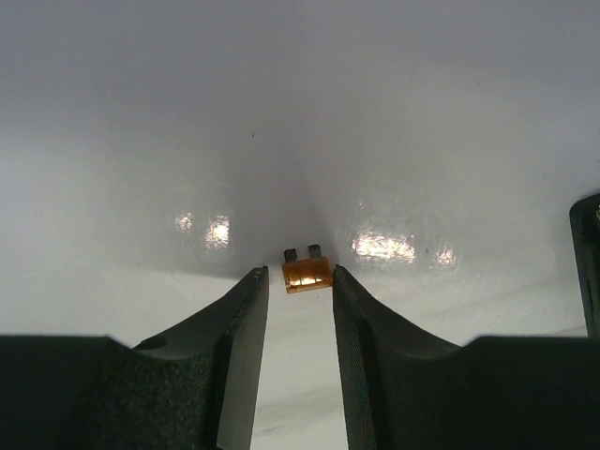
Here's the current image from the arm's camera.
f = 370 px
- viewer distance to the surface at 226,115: 124 millimetres
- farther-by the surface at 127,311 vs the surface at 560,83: 39 millimetres
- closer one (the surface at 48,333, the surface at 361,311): the surface at 361,311
